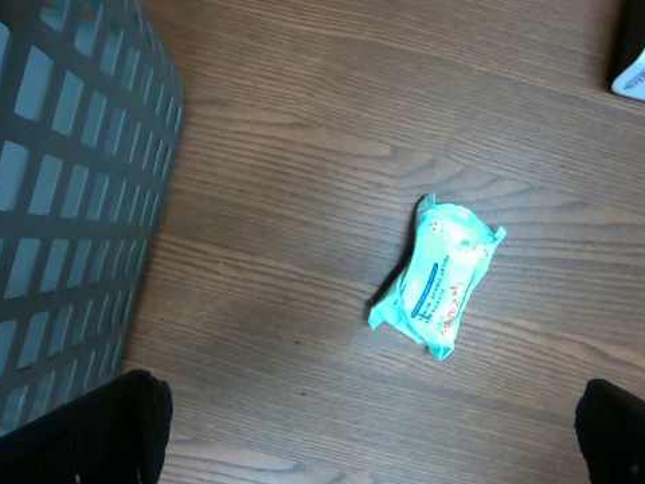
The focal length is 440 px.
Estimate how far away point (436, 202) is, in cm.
38.7
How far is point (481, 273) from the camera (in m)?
0.365
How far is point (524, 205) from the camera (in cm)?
39.4
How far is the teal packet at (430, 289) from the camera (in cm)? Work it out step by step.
Actual span ≈ 11.5 cm
Edges: (409, 335), (467, 209)
Span in pixels = √((467 - 409)² + (335 - 209)²) = 139 px
Depth = focal length · actual span / span in pixels = 440 · 11.5 / 139 = 36.4 cm
